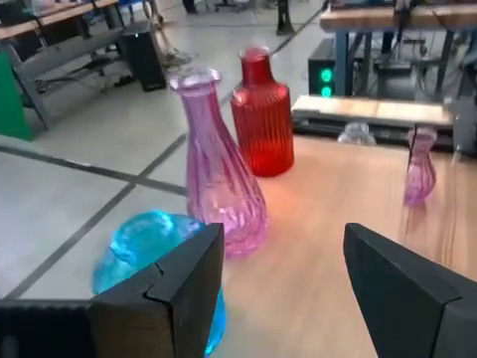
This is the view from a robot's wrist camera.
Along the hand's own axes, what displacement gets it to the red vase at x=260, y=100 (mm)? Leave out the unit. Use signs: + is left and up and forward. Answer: [10, 24, 215]
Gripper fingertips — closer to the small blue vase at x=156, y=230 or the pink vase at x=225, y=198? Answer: small blue vase
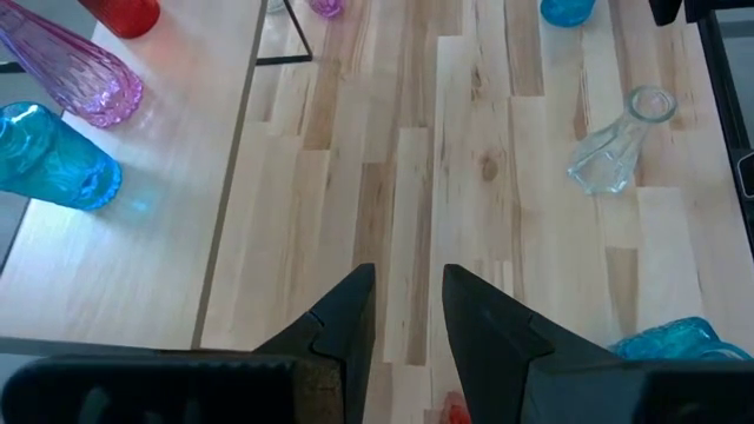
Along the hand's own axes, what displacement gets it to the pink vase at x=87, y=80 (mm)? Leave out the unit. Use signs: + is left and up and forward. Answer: [272, 54, 261]
